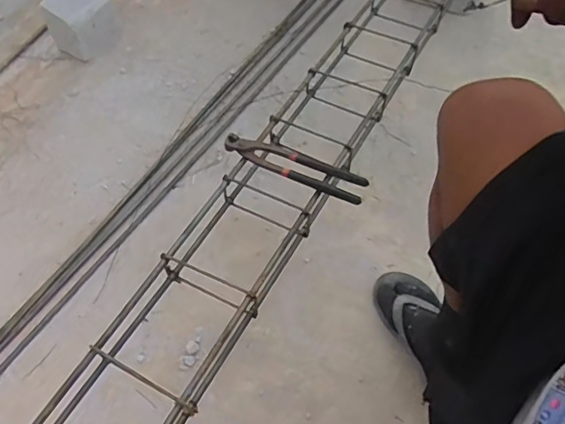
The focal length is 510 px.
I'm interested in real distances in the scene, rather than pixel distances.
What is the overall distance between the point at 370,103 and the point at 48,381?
0.734 m

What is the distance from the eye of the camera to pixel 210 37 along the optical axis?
1360 mm

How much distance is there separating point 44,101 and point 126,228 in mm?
441

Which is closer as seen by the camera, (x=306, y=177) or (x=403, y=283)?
(x=306, y=177)

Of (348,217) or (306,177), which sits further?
(348,217)

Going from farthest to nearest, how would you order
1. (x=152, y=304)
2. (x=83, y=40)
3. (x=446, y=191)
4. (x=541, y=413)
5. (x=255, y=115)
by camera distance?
1. (x=83, y=40)
2. (x=255, y=115)
3. (x=152, y=304)
4. (x=446, y=191)
5. (x=541, y=413)

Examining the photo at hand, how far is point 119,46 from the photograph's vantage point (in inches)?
52.32

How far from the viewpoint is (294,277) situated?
0.937 m

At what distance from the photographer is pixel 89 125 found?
46.19 inches

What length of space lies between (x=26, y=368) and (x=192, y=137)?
1.791ft

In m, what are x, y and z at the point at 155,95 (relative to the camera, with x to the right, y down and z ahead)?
(-0.309, -0.284, 1.256)

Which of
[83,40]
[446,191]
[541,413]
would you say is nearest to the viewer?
[541,413]

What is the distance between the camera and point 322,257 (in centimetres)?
97.0

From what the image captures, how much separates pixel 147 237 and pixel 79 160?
0.256m

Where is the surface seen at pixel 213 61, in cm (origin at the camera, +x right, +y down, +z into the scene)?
(-17.7, -38.5, 132.1)

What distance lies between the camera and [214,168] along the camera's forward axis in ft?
3.584

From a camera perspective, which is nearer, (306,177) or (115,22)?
(306,177)

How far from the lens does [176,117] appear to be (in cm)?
118.5

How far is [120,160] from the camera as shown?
3.615 feet

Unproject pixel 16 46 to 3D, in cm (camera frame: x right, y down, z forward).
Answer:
(-65.7, -40.6, 128.4)

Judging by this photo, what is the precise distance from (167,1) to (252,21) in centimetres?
32.0

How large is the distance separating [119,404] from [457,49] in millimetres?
1070

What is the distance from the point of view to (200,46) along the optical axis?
1352 mm
